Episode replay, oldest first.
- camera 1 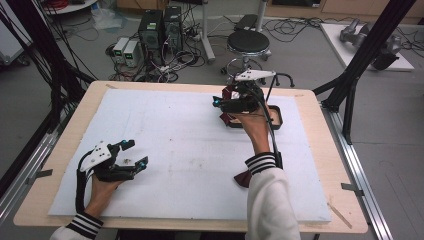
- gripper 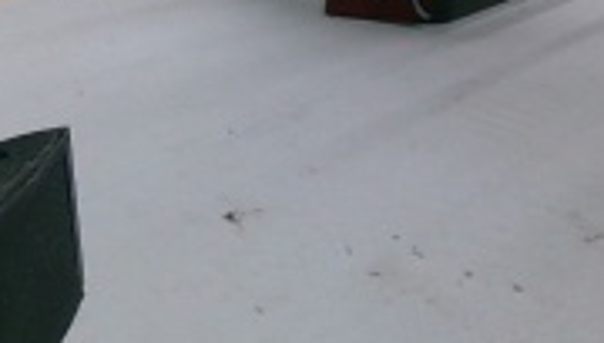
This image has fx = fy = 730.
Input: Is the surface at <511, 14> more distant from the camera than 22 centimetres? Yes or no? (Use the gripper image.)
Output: Yes
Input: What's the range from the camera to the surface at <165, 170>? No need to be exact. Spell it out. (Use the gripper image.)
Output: Twenty-six centimetres
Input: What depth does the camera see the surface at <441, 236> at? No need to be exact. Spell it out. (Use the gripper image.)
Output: Twenty-three centimetres
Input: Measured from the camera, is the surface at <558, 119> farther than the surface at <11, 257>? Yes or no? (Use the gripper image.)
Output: Yes
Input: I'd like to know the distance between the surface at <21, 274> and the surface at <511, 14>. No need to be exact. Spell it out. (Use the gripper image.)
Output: Thirty-nine centimetres
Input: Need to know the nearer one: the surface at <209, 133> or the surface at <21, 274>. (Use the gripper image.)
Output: The surface at <21, 274>
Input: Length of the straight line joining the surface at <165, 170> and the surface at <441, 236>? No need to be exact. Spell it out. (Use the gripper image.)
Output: Ten centimetres
